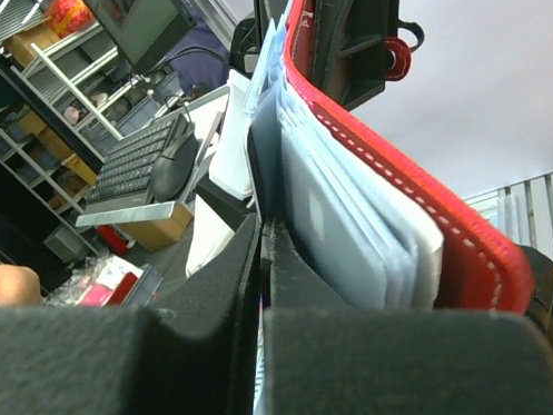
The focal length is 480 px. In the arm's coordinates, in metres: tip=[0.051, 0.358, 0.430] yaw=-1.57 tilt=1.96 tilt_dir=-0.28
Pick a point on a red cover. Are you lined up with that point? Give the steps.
Red cover: pixel (452, 224)
Spot straight below the gripper: below the picture
Error right in the picture ≈ 0.048 m
Error up in the picture ≈ -0.057 m (as if seen from straight overhead; perspective puts the point's pixel above the landing spot)
Picture right, in the arm's axes = (cos(yaw), sin(yaw)) = (cos(-1.57), sin(-1.57)) = (0.001, -1.000)
Picture up, in the arm's axes = (-sin(yaw), cos(yaw)) = (1.000, 0.001)
Move = error right × picture right + error up × picture up = 0.048 × (0.001, -1.000) + (-0.057) × (1.000, 0.001) = (-0.057, -0.048) m
Target = tip + move = (0.051, 0.358) + (-0.057, -0.048) = (-0.006, 0.310) m
Length of the move = √((-0.057)² + (-0.048)²) = 0.075 m
Lined up (within 0.02 m)? 0.075 ≥ 0.02, so no
